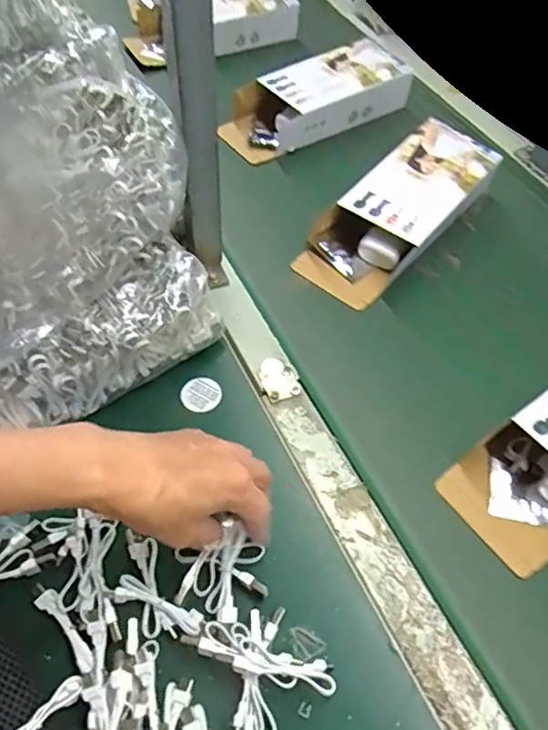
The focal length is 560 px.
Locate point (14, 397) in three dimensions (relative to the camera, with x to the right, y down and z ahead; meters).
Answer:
(-0.197, 0.024, 0.424)

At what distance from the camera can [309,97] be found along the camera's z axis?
0.69m

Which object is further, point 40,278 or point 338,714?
point 40,278

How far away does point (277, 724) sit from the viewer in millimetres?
350

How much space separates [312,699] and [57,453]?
0.746 ft

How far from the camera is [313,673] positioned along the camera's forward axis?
0.35 m

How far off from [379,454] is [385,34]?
679mm

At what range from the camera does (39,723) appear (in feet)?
1.04

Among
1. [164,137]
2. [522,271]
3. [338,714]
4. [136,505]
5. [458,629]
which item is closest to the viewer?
[136,505]

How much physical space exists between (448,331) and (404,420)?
0.376 feet

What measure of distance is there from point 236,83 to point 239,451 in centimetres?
69.6

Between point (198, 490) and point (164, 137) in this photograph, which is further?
point (164, 137)

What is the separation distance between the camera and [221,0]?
81.5cm

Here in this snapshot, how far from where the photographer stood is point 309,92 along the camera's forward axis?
0.70 meters

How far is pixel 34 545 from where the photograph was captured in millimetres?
398

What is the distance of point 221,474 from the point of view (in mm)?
338

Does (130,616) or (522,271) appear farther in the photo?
(522,271)

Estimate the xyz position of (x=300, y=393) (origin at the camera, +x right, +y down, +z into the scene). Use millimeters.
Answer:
(24, 26, 501)

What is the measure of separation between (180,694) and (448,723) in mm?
172

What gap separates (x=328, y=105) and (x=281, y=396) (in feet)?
1.30

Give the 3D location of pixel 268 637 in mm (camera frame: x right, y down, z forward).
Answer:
(-3, 178, 366)

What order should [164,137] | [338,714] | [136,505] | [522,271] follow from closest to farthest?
[136,505]
[338,714]
[164,137]
[522,271]

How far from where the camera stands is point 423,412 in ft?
2.12
